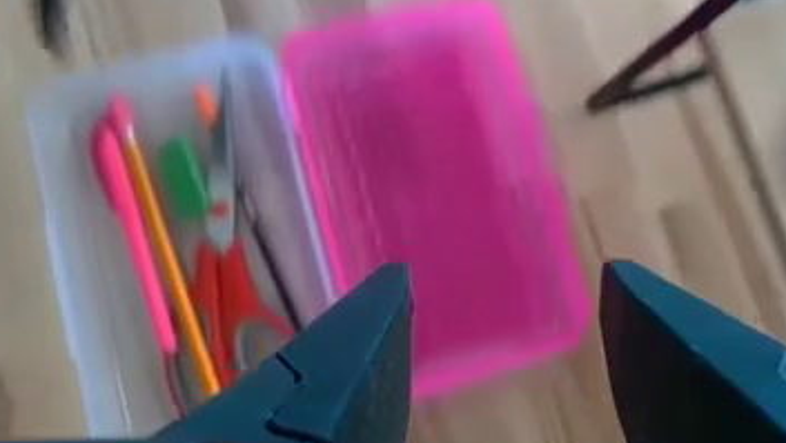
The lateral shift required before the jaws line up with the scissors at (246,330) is 12.2 centimetres to the left.
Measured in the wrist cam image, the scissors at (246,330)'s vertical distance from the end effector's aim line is 16.6 centimetres down.
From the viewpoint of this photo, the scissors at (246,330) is 39.4 centimetres away.
